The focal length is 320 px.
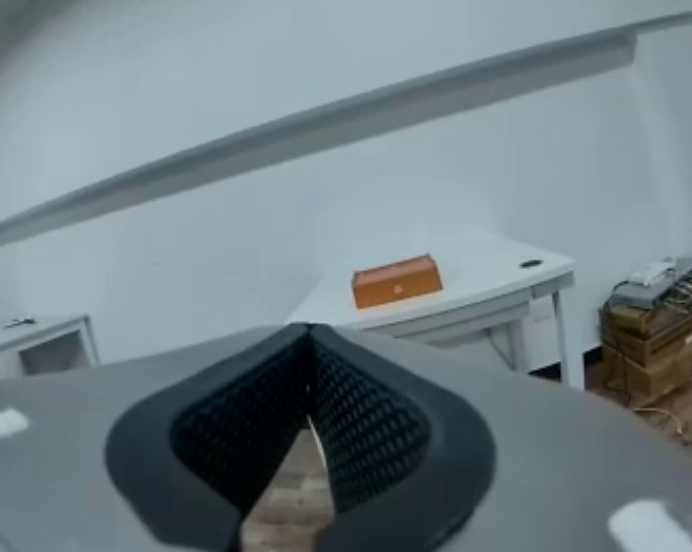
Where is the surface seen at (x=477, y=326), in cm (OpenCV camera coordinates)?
(35.9, 15.1, 89.2)

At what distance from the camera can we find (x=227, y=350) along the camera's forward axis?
0.098m

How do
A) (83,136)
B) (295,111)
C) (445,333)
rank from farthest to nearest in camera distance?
1. (83,136)
2. (295,111)
3. (445,333)

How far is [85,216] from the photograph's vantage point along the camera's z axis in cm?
166.8

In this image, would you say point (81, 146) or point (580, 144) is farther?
point (81, 146)

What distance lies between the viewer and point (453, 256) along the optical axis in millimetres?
1247

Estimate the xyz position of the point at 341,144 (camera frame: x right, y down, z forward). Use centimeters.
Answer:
(-1.5, -59.4, 137.7)

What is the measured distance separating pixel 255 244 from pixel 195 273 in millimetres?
387

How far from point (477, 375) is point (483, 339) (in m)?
1.569

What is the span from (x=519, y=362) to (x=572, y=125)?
44.65 inches

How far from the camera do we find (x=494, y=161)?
131.1cm

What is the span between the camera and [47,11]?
121.1cm

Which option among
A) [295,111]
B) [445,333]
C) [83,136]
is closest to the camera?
[445,333]

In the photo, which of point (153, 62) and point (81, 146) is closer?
point (153, 62)

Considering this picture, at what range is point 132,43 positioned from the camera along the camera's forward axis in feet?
3.977

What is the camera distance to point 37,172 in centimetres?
149.0

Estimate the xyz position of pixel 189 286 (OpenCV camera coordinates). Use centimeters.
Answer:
(-82.7, 8.9, 163.9)

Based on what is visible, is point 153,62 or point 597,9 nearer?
point 597,9

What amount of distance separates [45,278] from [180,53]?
191.1 cm

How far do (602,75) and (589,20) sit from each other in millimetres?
294

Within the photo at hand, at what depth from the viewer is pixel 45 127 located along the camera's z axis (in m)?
1.410

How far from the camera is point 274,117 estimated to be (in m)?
1.230

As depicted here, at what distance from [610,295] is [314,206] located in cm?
150.6
